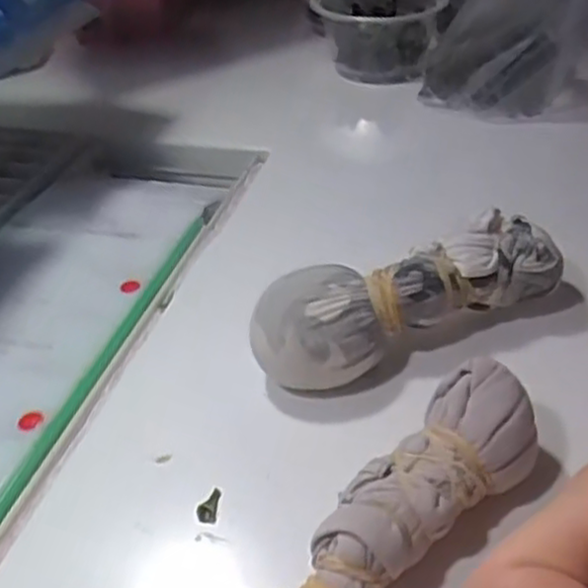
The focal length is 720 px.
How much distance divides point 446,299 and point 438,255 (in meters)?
0.023

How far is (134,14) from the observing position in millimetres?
709

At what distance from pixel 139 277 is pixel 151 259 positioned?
1.6 centimetres

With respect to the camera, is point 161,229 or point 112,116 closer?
point 161,229

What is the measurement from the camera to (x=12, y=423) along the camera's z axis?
12.99 inches

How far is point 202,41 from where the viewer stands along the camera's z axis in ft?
2.335

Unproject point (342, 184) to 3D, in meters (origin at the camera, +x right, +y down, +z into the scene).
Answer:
(0.043, -0.098, 0.642)

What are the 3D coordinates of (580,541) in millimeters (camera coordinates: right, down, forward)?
(56, 48, 141)

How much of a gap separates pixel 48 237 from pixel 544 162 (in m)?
0.389

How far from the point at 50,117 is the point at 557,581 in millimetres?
555

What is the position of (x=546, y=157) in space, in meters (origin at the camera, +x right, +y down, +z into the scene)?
(0.208, -0.112, 0.578)

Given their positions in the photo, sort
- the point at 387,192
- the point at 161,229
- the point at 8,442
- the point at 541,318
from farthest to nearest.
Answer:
the point at 387,192, the point at 161,229, the point at 541,318, the point at 8,442

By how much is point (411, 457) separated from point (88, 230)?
0.857 ft

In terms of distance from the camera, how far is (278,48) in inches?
27.20

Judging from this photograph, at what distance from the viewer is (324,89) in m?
0.625

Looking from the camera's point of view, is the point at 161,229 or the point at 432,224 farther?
the point at 432,224

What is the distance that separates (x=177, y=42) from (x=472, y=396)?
55.5cm

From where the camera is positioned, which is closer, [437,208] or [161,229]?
[161,229]

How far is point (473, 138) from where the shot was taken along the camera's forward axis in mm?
566

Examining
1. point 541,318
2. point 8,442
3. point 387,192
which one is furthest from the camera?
point 387,192

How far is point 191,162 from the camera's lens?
544mm

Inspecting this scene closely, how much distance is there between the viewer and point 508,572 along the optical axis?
0.138 meters

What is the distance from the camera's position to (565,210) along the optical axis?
64.2cm
